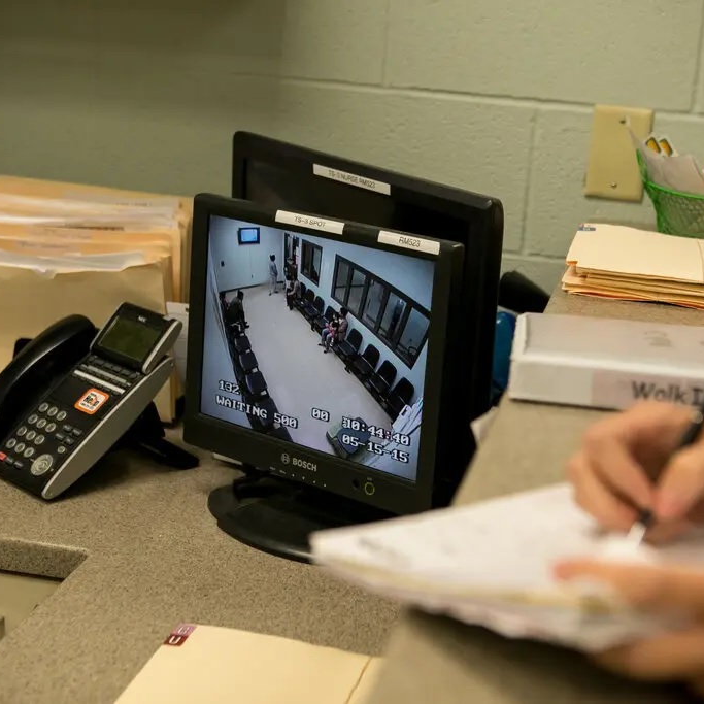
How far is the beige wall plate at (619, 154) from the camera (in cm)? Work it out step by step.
Opposite edges: (624, 107), (611, 200)
Real span ≈ 15.1 cm
Span in the image = √((624 − 611)² + (200 − 107)²) = 94 px
Focal length ≈ 1140 px
Distance from the camera = focal length × real span / span in the image = 1140 × 15.1 / 94 = 183.1 cm
